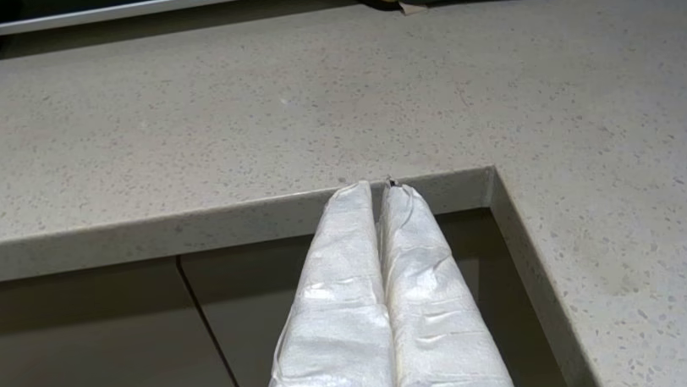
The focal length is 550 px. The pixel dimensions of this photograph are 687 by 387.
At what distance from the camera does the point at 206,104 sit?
41.5cm

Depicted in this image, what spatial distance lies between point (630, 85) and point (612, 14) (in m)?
0.093

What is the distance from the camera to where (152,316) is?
0.399 m

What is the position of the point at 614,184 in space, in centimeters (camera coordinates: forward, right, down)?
(32.0, 15.5, -0.5)

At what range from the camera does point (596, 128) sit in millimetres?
354

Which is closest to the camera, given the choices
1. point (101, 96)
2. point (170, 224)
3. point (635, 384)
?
point (635, 384)

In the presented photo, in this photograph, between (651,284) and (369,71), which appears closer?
(651,284)

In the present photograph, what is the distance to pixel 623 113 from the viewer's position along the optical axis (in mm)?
361

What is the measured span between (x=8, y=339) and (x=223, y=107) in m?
0.239

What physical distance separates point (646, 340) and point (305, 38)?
1.111 ft

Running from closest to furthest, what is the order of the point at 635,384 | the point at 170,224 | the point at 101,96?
the point at 635,384 < the point at 170,224 < the point at 101,96

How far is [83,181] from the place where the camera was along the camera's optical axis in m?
0.368

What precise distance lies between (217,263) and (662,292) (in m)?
0.260

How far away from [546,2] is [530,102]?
0.446 ft

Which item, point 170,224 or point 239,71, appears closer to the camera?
point 170,224

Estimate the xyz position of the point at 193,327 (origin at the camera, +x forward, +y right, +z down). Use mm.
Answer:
(416, -119, 105)

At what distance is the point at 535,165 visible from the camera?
336 millimetres

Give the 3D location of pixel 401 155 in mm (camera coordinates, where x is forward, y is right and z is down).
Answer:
(354, 36, -24)

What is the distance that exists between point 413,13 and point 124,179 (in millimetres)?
275

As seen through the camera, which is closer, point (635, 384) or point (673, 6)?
point (635, 384)

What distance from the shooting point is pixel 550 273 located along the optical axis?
282mm

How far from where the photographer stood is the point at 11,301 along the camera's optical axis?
0.365m

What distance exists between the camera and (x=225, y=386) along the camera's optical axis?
0.487 m
